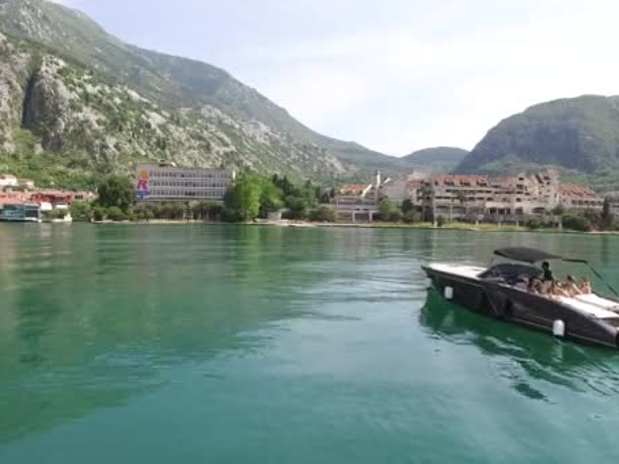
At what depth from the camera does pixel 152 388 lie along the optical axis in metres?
17.6

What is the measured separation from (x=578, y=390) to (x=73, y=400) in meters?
15.1

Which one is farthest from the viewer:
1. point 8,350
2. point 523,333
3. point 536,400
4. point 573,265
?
point 573,265

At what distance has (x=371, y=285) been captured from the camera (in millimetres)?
41845

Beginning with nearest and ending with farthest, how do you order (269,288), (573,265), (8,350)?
(8,350), (269,288), (573,265)

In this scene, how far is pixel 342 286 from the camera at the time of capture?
1598 inches

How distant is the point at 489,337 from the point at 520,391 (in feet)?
25.5

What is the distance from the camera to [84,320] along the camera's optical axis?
2733cm

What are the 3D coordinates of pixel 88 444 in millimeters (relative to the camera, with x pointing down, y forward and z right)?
(4861, 13488, -5042)

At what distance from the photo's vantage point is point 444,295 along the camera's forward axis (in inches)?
1334

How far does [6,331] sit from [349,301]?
17765 millimetres

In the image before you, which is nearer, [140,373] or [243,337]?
[140,373]

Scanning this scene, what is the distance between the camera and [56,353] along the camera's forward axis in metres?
21.3

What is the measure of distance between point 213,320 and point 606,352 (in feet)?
55.6

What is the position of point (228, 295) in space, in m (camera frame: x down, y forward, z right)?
(3.87, 35.94, -4.94)

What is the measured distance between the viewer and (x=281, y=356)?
70.5 ft

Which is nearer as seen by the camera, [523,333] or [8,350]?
[8,350]

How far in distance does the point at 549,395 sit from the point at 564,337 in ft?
24.1

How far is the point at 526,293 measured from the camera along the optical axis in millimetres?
26494

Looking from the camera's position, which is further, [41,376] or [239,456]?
[41,376]

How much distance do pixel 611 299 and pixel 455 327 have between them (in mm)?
7321

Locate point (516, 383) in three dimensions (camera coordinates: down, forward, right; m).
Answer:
(4.86, 18.61, 6.65)

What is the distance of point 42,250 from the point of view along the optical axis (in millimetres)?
69879
